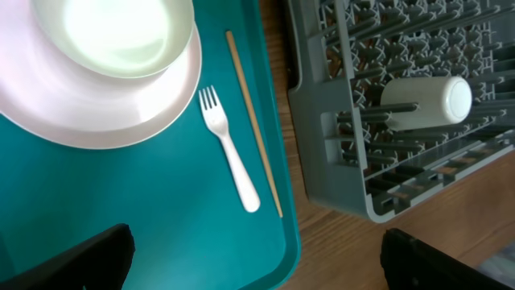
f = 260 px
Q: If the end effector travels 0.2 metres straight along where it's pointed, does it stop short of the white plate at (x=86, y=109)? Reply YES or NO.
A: NO
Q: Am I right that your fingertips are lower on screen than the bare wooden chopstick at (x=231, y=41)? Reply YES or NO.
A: YES
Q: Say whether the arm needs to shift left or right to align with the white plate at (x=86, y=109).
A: left
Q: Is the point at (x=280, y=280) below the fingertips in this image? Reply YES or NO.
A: YES
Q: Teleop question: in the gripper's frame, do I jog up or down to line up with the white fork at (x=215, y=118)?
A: down
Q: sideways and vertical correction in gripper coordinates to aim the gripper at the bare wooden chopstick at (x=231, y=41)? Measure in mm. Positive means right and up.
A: (-31, 48)
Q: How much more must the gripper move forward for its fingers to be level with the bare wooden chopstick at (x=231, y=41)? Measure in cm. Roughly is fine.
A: 25
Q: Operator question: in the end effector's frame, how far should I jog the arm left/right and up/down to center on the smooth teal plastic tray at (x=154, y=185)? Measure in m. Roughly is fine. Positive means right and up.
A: (-0.11, -0.09)
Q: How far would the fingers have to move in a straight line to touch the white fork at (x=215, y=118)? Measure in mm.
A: 217
